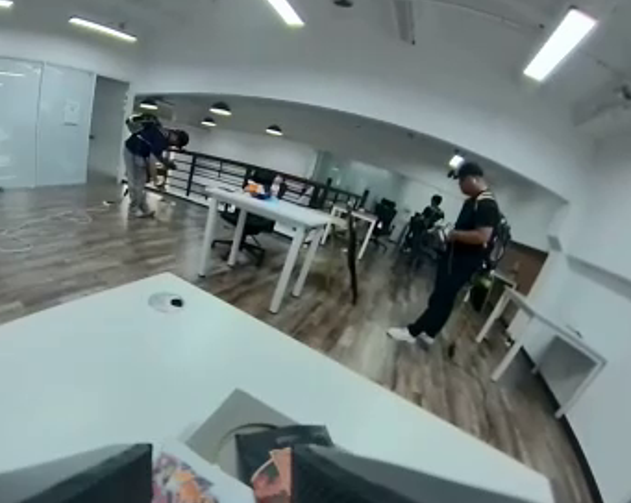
Estimate the distance that separates the surface at (419,202) and the surface at (445,148). (in feet) Return JSON. Answer: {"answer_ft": 3.5}
Looking at this photo, what's the depth of the surface at (445,148) (feet)? Return JSON. Answer: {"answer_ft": 16.8}
Guess how far the surface at (361,302) is from the lens. (in feet) Return JSON. Answer: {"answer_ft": 9.5}
Compute the depth of the surface at (419,202) in camera coordinates. (in feet) Return JSON. Answer: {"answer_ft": 18.4}
Compute the norm of the vector from the surface at (361,302) to the surface at (97,341). (in feet) Return JSON. Answer: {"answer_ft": 9.1}
For this image, determine the depth of the surface at (23,372). (in feet) Return JSON. Answer: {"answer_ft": 0.5}
What's the z-distance of the surface at (97,341) from the camera (feet)? Return JSON. Answer: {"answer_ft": 0.9}
